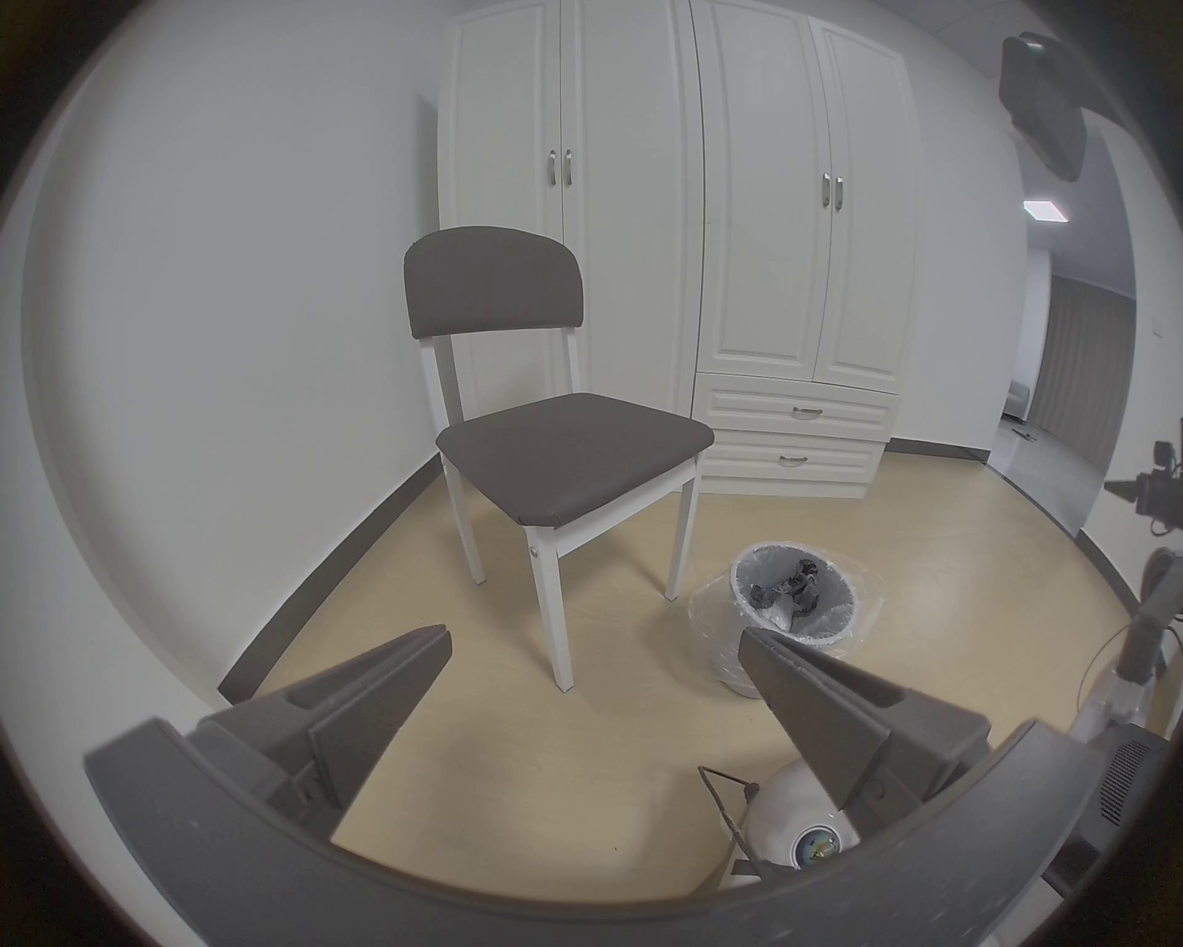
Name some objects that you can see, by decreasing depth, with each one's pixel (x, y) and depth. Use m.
trash can: [766, 565], 0.543 m
black plastic trash: [801, 586], 0.488 m
dark brown chair: [569, 469], 0.402 m

